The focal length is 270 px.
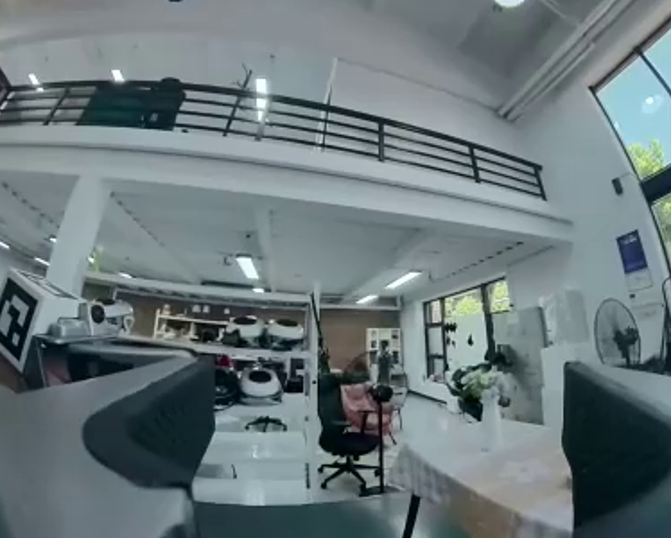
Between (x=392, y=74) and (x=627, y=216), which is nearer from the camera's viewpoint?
(x=627, y=216)

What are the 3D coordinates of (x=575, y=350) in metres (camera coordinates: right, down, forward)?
(2.874, 1.109, 2.533)

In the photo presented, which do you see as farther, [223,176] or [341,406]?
[341,406]

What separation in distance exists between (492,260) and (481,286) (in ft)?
2.823

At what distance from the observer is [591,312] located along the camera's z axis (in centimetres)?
269.2

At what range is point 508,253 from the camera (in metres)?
4.250

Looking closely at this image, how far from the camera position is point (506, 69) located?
3.775 meters

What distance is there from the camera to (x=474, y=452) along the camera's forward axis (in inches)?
39.58

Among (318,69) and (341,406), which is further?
(318,69)

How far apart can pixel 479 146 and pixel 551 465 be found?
3.813m

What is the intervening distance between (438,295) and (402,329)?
1295mm

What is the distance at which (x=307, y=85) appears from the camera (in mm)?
4839

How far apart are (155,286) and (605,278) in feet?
16.880

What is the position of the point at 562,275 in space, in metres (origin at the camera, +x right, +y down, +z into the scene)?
(3.328, 0.182, 3.191)

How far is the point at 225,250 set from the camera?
181.69 inches

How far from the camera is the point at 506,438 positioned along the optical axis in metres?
1.080

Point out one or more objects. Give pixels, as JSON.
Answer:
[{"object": "checked cloth", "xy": [497, 492]}]

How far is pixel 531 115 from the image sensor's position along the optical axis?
141.50 inches
